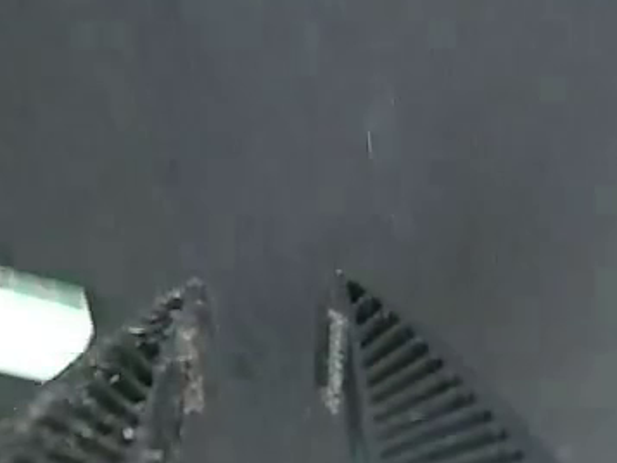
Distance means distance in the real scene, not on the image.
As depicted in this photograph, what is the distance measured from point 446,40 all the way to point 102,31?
8.5 cm

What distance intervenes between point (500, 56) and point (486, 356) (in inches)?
3.46

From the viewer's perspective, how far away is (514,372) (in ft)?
0.786

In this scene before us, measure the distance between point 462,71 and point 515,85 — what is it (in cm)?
1.7

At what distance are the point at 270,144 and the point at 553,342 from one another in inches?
4.38

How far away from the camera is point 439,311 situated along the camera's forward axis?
224 millimetres

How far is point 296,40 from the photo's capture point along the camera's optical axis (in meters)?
0.186

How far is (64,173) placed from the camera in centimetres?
17.8

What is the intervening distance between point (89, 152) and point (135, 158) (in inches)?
0.42

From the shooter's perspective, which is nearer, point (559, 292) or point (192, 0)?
point (192, 0)

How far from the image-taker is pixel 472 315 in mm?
228

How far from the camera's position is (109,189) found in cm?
18.2

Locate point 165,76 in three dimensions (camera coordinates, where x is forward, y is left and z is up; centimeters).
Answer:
(17.8, 3.3, 3.6)

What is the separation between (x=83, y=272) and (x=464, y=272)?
0.341ft

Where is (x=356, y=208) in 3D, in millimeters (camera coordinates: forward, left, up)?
(205, -13, 6)

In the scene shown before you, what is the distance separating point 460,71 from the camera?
20.2cm

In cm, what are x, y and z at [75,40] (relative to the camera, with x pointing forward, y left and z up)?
(17.0, 5.1, 4.2)

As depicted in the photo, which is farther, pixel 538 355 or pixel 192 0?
pixel 538 355

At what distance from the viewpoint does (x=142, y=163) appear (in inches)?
7.20

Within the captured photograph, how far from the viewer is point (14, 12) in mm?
164
